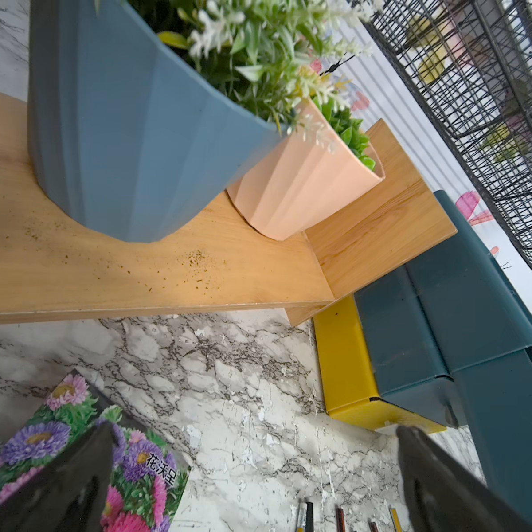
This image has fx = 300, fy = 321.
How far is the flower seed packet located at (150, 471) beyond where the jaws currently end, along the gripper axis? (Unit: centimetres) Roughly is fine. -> 6 centimetres
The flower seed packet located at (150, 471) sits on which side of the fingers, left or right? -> left
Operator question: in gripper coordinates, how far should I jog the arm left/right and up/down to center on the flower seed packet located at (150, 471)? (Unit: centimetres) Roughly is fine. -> 7 centimetres to the left and 12 centimetres down
